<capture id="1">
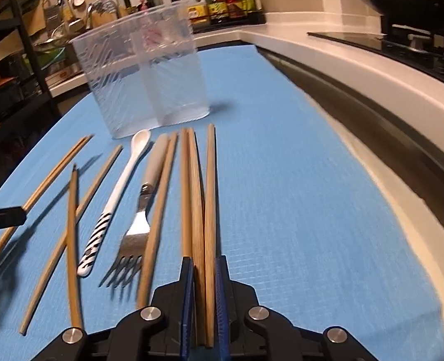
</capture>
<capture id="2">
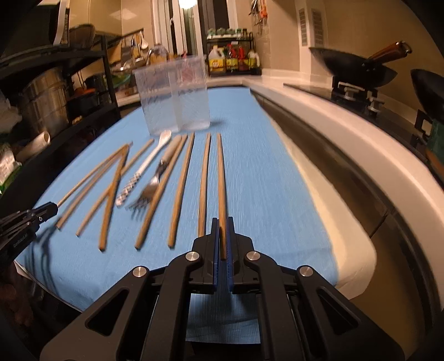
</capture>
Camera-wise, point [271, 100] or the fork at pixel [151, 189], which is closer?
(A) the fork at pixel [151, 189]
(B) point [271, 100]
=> A
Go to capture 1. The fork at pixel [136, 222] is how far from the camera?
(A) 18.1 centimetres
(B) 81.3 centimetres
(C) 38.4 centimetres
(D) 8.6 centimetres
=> A
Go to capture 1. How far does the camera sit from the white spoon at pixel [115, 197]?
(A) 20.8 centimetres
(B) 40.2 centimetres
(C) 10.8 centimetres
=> A
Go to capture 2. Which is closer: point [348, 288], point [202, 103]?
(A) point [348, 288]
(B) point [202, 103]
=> A
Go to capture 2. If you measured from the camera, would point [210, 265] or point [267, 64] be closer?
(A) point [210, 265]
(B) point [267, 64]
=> A
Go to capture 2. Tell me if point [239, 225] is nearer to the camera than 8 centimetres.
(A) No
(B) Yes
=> A
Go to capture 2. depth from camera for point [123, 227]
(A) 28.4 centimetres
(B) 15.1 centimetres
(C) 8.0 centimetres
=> B
